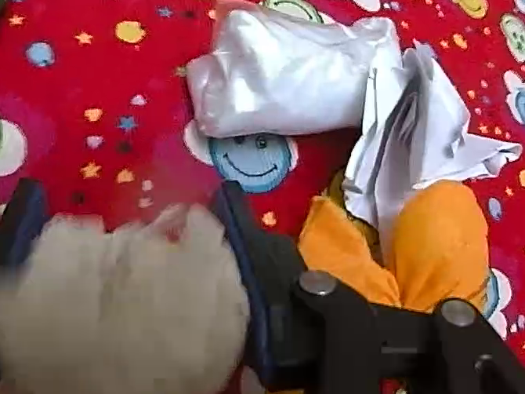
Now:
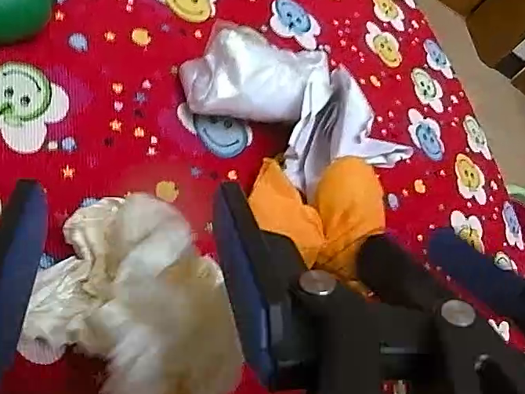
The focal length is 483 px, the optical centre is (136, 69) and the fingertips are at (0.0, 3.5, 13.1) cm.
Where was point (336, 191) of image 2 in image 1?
[420, 244]
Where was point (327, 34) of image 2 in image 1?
out of view
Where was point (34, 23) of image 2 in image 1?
out of view
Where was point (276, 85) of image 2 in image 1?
[323, 82]
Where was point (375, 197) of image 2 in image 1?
[475, 239]
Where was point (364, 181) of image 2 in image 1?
[459, 222]
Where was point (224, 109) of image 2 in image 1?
[249, 126]
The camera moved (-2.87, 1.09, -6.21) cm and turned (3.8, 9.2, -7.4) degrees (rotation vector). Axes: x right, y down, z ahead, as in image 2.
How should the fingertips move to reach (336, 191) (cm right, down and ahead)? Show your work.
Match in image 1: (420, 244)
Lens distortion: too large to triangulate
Estimated depth ~ 16.7 cm
Right of the camera ~ 7.6 cm
Down from the camera ~ 4.6 cm
From the fingertips = (right, down, depth) - fingertips = (7.6, 4.6, 16.7) - (0.0, 3.5, 13.1) = (7.6, 1.1, 3.6) cm
Would closing now pinch that exact spot? no
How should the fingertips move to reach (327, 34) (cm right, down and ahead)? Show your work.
Match in image 1: out of view, so can't triangulate
Estimated depth ~ 28.5 cm
Right of the camera ~ 12.0 cm
Down from the camera ~ -2.2 cm
From the fingertips = (right, down, depth) - fingertips = (12.0, -2.2, 28.5) - (0.0, 3.5, 13.1) = (12.0, -5.7, 15.4) cm
Would closing now pinch that exact spot? no
